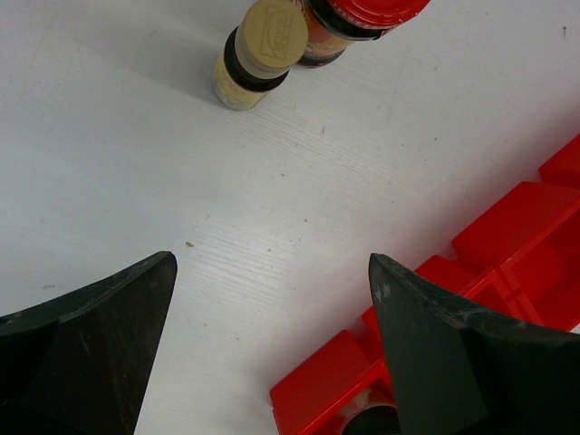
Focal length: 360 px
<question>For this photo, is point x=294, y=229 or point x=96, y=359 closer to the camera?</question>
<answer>point x=96, y=359</answer>
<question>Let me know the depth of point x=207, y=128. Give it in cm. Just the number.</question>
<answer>29.2</answer>
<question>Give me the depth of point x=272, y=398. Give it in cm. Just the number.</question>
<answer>35.0</answer>
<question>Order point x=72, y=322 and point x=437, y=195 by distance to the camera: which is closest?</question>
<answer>point x=72, y=322</answer>
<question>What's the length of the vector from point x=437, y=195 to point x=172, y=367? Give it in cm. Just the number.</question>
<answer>30.6</answer>
